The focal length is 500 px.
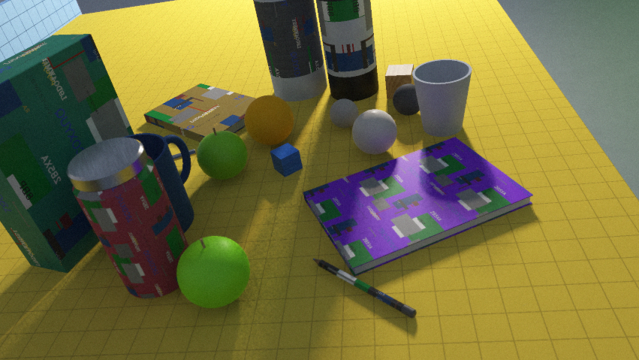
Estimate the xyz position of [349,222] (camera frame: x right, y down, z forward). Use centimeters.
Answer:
(3.1, 4.3, 51.6)

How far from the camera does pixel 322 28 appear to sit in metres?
0.714

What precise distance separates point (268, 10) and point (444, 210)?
1.284 feet

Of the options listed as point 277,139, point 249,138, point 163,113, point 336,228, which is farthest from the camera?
point 163,113

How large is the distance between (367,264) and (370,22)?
1.263ft

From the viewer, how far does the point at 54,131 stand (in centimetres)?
50.7

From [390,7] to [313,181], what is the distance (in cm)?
62.6

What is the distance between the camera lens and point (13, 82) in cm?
46.3

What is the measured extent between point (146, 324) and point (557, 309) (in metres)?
0.359

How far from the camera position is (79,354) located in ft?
1.461

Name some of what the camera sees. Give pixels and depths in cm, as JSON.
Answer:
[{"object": "block", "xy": [398, 77], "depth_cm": 72.1}, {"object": "book", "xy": [201, 112], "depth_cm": 77.7}, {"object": "box", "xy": [40, 140], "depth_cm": 49.4}]

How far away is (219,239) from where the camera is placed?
1.489 ft

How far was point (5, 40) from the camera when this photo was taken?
3.871ft

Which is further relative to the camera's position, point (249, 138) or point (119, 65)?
point (119, 65)

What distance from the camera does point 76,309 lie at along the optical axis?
492mm

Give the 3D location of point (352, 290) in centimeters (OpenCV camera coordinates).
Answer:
(3.0, 10.1, 45.6)

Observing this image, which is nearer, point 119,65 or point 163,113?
point 163,113

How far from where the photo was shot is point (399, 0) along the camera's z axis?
1112mm
